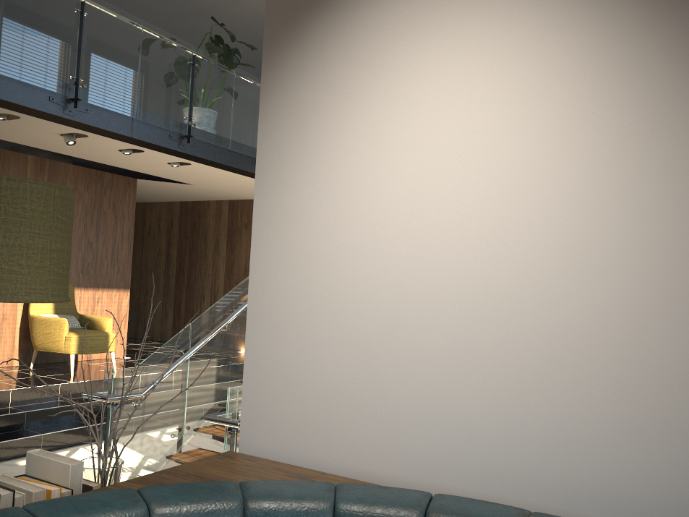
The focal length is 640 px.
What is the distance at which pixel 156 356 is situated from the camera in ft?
16.2

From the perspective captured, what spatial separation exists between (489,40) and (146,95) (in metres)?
6.11

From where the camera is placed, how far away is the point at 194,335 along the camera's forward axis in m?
5.30

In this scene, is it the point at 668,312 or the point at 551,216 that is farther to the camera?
the point at 551,216

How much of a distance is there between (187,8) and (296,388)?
35.0 feet

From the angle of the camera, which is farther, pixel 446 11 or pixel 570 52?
pixel 446 11

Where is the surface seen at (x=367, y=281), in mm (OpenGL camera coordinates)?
(54, -54, -1501)

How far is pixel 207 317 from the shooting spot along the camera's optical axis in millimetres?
5429

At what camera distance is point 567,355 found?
1.26m

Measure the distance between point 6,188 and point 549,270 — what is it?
4.05 feet

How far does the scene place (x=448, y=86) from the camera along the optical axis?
1.43 m

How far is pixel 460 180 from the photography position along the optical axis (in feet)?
4.60

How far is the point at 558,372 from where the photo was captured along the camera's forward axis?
4.16 ft

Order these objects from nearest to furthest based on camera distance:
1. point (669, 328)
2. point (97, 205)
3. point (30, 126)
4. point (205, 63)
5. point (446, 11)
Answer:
1. point (669, 328)
2. point (446, 11)
3. point (30, 126)
4. point (205, 63)
5. point (97, 205)

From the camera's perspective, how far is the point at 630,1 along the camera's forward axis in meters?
1.25

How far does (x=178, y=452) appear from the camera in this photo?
5.18 m

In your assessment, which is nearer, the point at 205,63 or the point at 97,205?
the point at 205,63

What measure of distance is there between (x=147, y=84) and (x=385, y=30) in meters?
5.92

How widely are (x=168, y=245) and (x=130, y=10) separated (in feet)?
13.8

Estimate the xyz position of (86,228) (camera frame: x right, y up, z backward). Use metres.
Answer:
(-3.60, 0.42, -8.96)

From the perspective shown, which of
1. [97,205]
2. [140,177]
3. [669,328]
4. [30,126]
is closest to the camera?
[669,328]

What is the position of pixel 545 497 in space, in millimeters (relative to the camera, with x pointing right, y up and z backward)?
(399, -474, -1264)

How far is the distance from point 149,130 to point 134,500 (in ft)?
20.8
